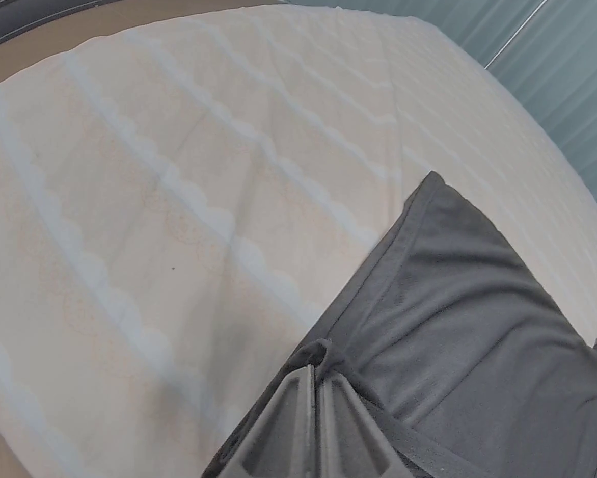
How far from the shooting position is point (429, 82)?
42.7cm

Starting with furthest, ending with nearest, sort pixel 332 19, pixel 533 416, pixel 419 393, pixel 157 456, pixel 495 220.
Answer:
pixel 332 19
pixel 495 220
pixel 533 416
pixel 419 393
pixel 157 456

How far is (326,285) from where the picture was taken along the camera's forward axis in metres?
0.17

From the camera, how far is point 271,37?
299 millimetres

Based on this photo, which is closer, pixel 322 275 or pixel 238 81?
pixel 322 275

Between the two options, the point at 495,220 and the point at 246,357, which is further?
the point at 495,220

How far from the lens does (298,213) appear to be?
191 millimetres

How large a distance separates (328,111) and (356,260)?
0.17 meters

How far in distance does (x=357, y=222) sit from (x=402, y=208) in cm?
5.3

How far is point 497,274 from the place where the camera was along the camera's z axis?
224 mm

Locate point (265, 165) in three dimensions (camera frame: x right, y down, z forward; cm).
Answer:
(-2.6, -5.6, 20.1)

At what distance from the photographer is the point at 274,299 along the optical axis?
15.8 centimetres

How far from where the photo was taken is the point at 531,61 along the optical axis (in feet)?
2.75

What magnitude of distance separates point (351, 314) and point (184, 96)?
223 mm

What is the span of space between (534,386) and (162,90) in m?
0.45

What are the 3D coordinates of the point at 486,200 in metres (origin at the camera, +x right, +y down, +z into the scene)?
(0.244, -0.051, 0.296)

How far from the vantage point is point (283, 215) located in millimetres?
186

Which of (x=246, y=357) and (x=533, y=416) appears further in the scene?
(x=533, y=416)

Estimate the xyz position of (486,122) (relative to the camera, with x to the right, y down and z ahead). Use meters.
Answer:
(0.389, -0.245, 0.449)

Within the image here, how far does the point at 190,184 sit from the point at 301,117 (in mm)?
132

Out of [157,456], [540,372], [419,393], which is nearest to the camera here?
[157,456]

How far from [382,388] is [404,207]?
0.481 feet

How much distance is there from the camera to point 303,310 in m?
0.16
